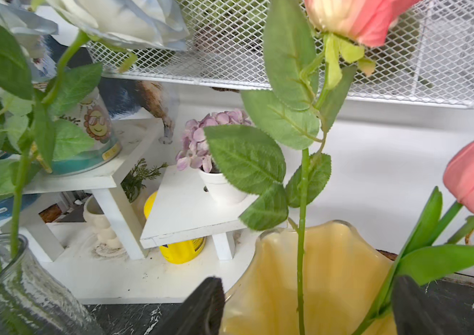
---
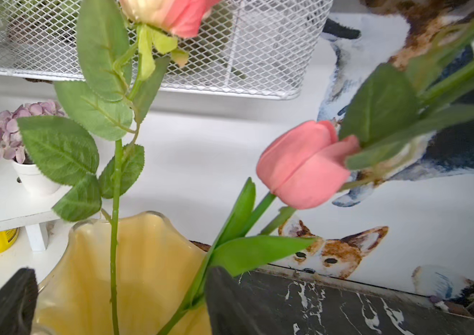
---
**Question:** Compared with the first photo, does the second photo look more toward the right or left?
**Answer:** right

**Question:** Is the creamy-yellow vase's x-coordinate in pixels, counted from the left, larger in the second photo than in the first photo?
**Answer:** no

